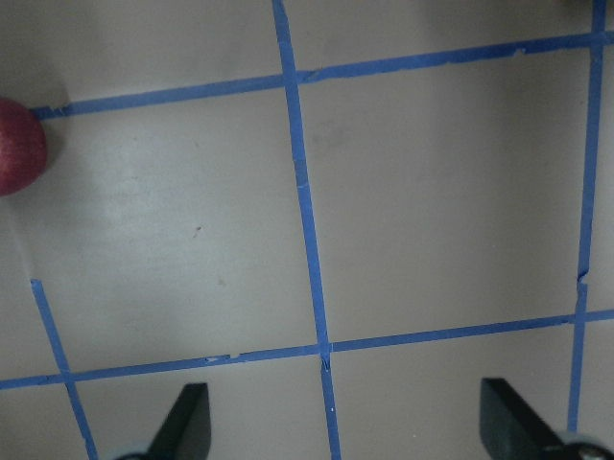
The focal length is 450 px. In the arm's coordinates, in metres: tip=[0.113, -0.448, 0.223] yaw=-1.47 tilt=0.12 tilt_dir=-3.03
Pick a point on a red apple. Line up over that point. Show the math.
Red apple: at (22, 134)
Where the gripper would land: (322, 235)
Error right in the image ≈ -0.216 m
Error up in the image ≈ 0.091 m
Image right, in the arm's axes = (cos(yaw), sin(yaw)) = (cos(-1.47), sin(-1.47)) = (0.101, -0.995)
Image up, in the arm's axes = (-sin(yaw), cos(yaw)) = (0.995, 0.101)
Move = error right × image right + error up × image up = -0.216 × (0.101, -0.995) + 0.091 × (0.995, 0.101) = (0.069, 0.224) m
Goal = tip + move = (0.113, -0.448) + (0.069, 0.224) = (0.182, -0.224) m
Length of the move = √(0.069² + 0.224²) = 0.234 m
Lined up to begin with (within 0.02 m)? 0.234 ≥ 0.02, so no
